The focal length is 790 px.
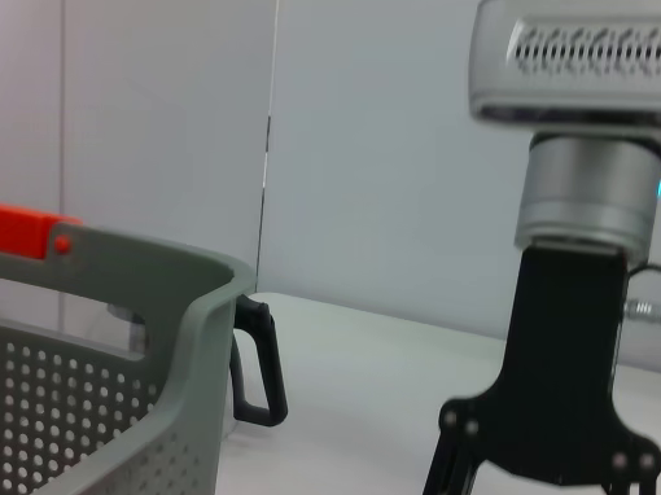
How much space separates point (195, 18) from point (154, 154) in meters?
0.143

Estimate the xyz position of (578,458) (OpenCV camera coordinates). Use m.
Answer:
(0.103, 0.088, 0.328)

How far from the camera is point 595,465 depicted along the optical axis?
325 mm

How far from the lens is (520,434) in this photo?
337 millimetres

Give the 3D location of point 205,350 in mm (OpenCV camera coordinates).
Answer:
(-48, 40, 305)

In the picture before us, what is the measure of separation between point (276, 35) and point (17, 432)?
620mm

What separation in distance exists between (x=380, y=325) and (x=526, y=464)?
558 mm

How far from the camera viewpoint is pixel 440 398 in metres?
0.710

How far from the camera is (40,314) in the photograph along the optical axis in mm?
596

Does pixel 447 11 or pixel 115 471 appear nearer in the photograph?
pixel 115 471

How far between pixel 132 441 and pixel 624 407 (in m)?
0.586

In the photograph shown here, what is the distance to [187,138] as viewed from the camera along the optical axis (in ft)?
2.624

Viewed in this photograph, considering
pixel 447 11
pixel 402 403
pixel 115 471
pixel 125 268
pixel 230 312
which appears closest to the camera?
pixel 115 471

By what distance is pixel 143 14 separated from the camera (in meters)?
0.693

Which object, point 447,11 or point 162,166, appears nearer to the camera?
point 162,166

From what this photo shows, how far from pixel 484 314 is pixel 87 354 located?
583mm

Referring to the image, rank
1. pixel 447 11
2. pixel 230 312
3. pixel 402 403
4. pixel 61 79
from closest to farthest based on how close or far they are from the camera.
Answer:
pixel 230 312
pixel 61 79
pixel 402 403
pixel 447 11

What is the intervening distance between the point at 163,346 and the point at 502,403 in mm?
165

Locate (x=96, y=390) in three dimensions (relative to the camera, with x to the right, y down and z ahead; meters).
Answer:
(-0.121, 0.074, 0.411)

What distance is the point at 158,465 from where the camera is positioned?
0.974 ft

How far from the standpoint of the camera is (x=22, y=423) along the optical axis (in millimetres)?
433

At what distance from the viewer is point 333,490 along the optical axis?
1.782 ft

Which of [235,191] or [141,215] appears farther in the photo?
[235,191]
